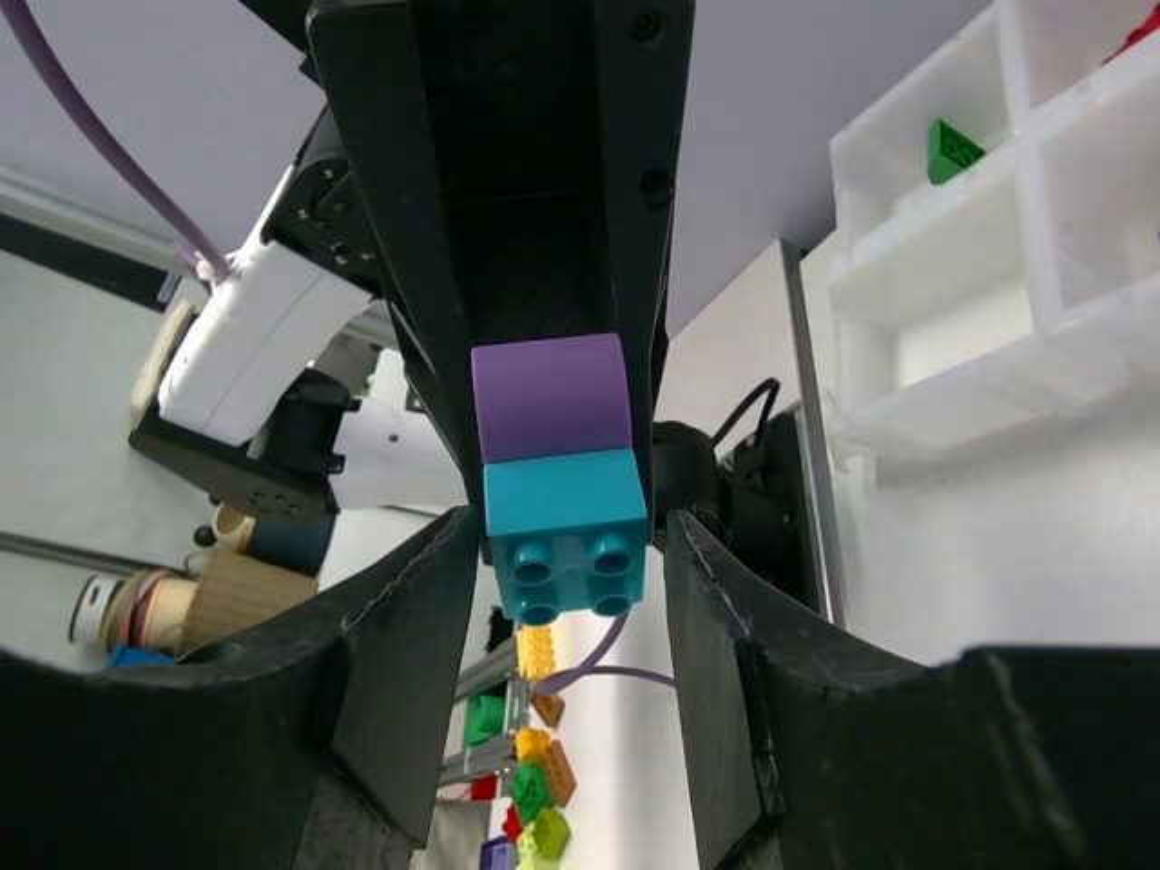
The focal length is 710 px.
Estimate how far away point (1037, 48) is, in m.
0.38
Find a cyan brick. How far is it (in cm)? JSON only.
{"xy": [566, 522], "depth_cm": 13.8}
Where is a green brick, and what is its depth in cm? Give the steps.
Location: (947, 149)
Opposite edges: (930, 177), (962, 133)
Size in pixels = sqrt((962 - 930)**2 + (177 - 133)**2) = 54 px
Physical size ~ 3.9 cm
Distance from the camera = focal length * physical size / size in pixels = 710 * 3.9 / 54 = 51.3 cm
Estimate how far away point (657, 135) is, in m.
0.16
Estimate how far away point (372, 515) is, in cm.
235.3
